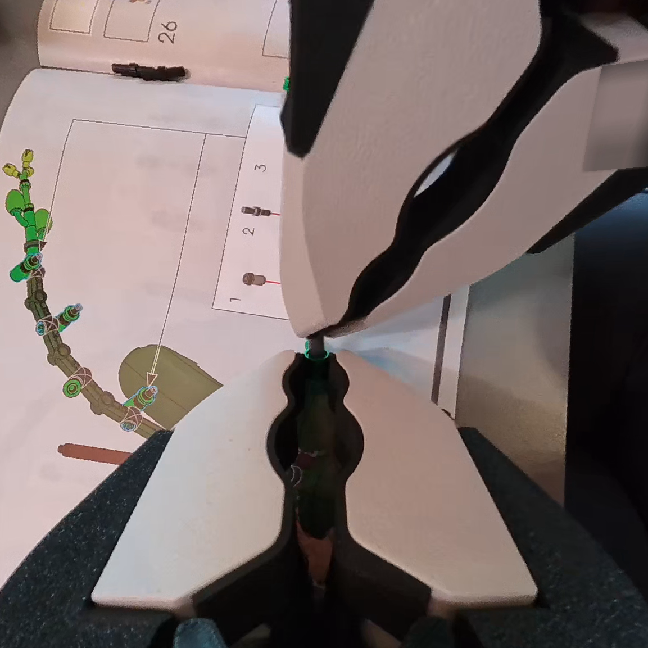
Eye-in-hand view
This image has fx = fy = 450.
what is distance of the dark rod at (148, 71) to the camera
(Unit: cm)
19
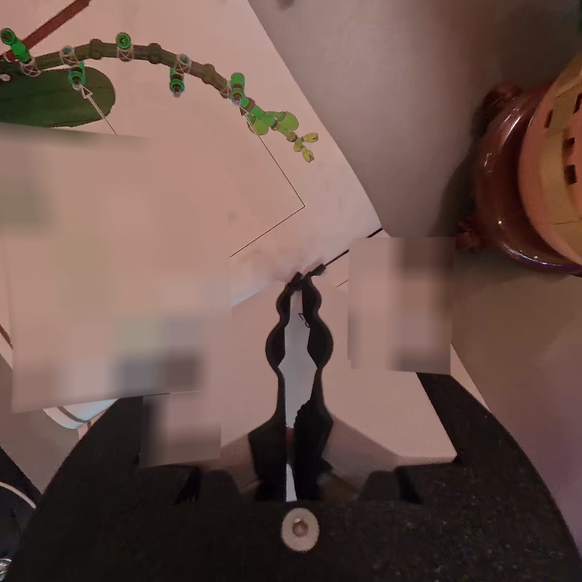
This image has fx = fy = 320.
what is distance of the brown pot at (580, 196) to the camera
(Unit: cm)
9
